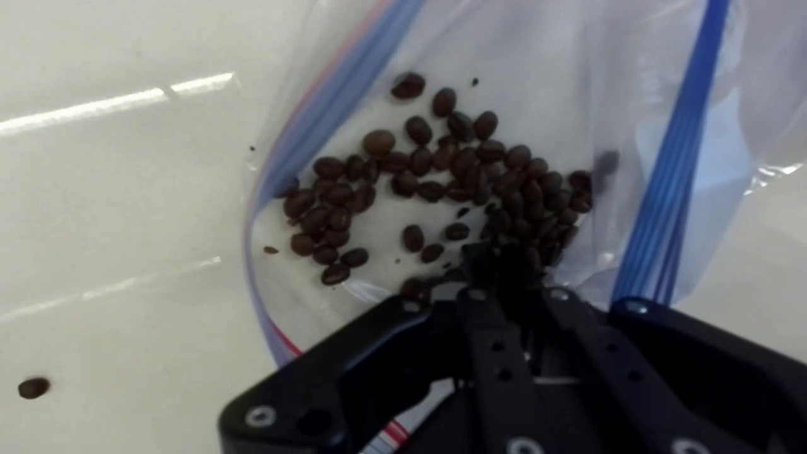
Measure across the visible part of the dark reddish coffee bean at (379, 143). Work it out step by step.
Real span: about 1.1 cm
Endpoints: (362, 143), (394, 143)
Apparent span = 394 - 362 = 32 px
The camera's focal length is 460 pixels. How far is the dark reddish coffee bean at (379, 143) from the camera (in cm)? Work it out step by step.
Depth = focal length * real span / apparent span = 460 * 1.1 / 32 = 15.8 cm
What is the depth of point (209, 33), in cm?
13.0
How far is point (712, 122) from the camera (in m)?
0.181
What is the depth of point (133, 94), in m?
0.132
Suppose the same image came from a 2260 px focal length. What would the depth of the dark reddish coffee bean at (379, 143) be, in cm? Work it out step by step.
Depth = focal length * real span / apparent span = 2260 * 1.1 / 32 = 77.7 cm
